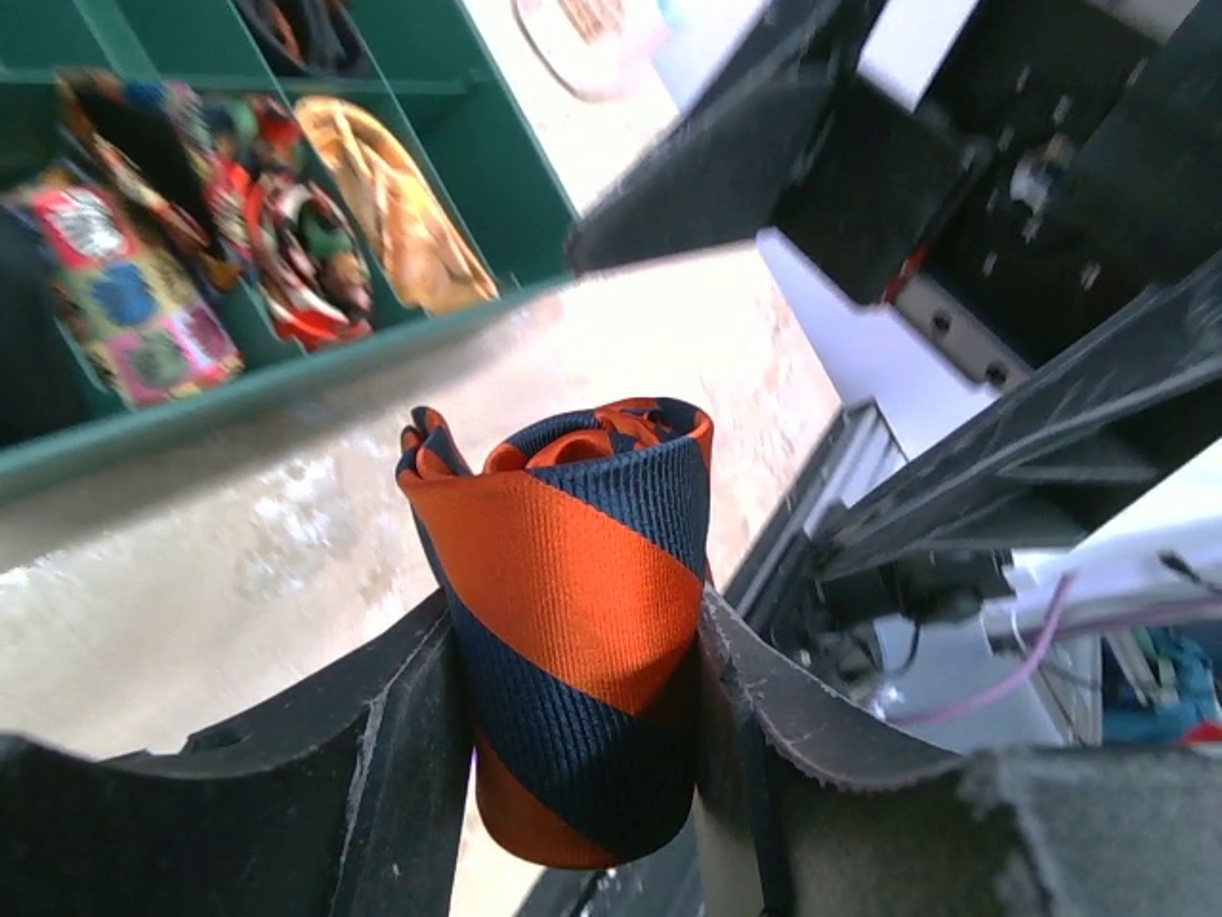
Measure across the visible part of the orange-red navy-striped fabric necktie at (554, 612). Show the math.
Actual size ≈ 6.9 cm
Endpoints: (554, 417), (554, 866)
Size in pixels = 866 − 417 = 449 px
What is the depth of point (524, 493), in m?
0.10
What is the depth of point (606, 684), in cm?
10.6
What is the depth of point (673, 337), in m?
0.58
